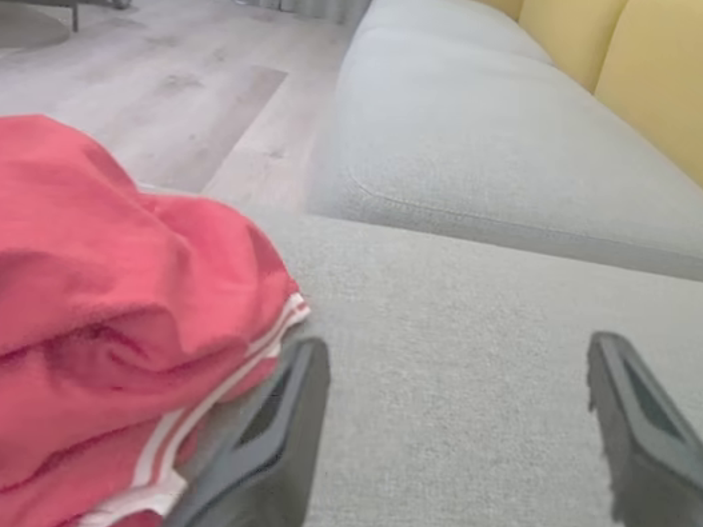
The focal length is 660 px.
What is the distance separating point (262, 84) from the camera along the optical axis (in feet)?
6.80

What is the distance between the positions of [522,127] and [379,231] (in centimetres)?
47.1

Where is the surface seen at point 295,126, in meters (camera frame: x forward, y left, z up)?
(1.790, 0.147, 0.369)

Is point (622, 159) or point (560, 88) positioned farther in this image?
point (560, 88)

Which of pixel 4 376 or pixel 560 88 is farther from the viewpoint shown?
pixel 560 88

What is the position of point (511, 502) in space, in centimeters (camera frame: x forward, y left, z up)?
(27.5, -6.8, -10.3)

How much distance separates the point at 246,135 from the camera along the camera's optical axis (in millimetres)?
1671

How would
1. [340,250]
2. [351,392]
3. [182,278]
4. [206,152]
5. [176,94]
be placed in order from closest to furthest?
[182,278]
[351,392]
[340,250]
[206,152]
[176,94]

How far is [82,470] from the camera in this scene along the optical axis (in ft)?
0.78

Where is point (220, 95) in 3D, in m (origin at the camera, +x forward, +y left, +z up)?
(1.902, 0.363, 0.474)

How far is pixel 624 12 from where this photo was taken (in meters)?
1.43

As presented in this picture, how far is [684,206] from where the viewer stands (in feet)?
2.48

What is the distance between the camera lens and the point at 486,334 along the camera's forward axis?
1.250ft

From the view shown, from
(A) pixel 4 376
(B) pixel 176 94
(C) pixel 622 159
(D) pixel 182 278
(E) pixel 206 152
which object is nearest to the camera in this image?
(A) pixel 4 376

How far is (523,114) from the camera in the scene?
0.93 m

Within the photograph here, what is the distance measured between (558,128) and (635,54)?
1.858 feet

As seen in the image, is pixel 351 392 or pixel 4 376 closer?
pixel 4 376

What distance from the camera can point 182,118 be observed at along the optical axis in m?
1.69

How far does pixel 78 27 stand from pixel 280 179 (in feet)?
4.18

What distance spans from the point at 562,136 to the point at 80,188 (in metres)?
0.75

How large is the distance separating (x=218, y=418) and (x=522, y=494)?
5.31 inches

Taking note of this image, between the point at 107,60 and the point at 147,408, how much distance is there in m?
1.99

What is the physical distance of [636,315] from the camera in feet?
1.41
